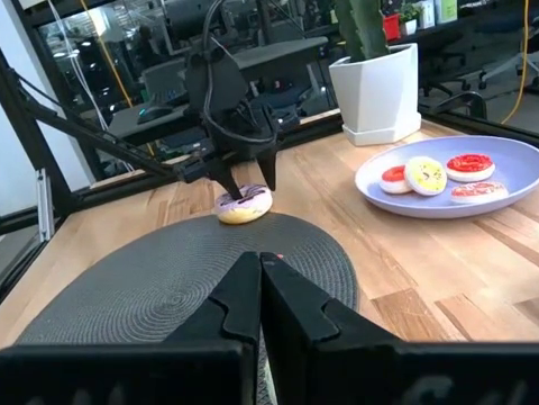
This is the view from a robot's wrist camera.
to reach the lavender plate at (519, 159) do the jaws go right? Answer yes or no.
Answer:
yes
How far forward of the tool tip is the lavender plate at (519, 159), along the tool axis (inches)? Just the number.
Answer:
12.2
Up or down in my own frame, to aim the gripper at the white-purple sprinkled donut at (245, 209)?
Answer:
down
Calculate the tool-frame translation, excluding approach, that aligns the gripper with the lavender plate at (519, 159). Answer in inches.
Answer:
12.6 right, then 1.6 down
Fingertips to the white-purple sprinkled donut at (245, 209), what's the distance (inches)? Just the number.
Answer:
15.0
